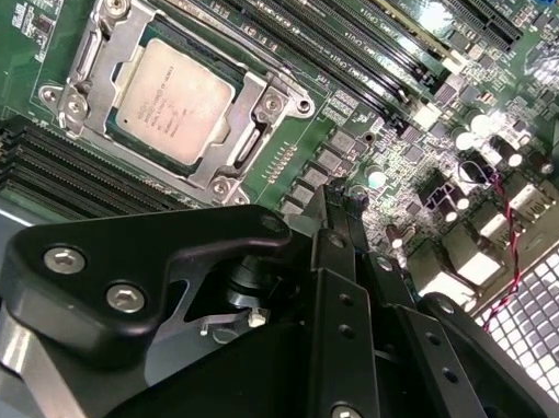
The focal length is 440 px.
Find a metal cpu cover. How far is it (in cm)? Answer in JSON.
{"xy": [173, 105], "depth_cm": 18.0}
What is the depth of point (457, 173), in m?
0.204
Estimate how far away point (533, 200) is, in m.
0.195
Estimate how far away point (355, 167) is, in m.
0.203
